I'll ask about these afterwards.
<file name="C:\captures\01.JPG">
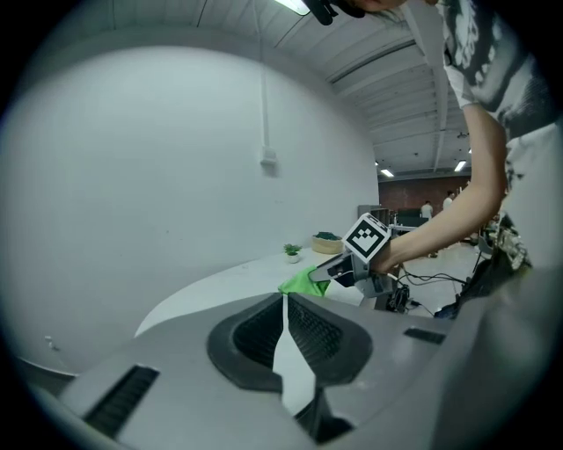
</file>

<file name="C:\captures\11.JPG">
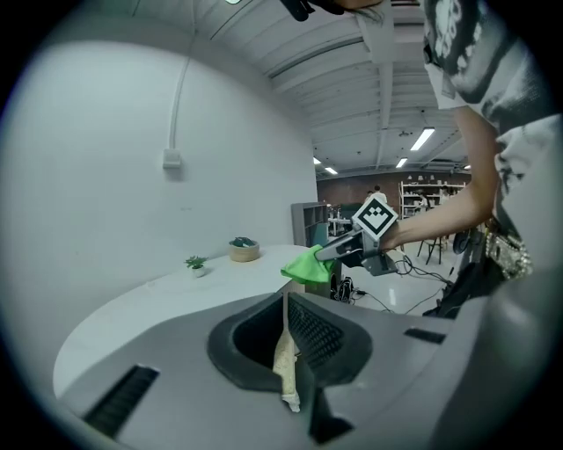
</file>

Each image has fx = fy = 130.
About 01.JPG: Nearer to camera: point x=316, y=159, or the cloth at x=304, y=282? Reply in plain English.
In the depth comparison of point x=316, y=159 and the cloth at x=304, y=282, the closer one is the cloth at x=304, y=282.
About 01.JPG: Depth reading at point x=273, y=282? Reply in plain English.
Point x=273, y=282 lies at roughly 478 millimetres from the camera.
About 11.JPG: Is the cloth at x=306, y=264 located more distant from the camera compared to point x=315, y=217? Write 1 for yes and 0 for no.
0
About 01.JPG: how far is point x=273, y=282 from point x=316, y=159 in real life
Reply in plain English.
A string stretched from point x=316, y=159 to point x=273, y=282 would measure 917 millimetres.
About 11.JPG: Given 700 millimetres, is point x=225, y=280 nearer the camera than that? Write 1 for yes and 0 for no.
1
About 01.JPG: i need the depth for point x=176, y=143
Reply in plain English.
Along the camera's viewing axis, point x=176, y=143 is 453 millimetres out.
